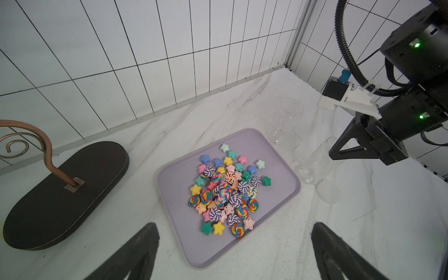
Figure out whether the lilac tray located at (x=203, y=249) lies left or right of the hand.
The lilac tray located at (x=203, y=249) is positioned to the gripper's left.
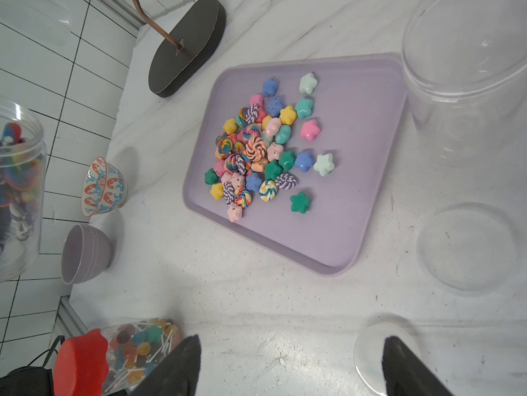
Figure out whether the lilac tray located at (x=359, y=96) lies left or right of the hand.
The lilac tray located at (x=359, y=96) is positioned to the gripper's right.
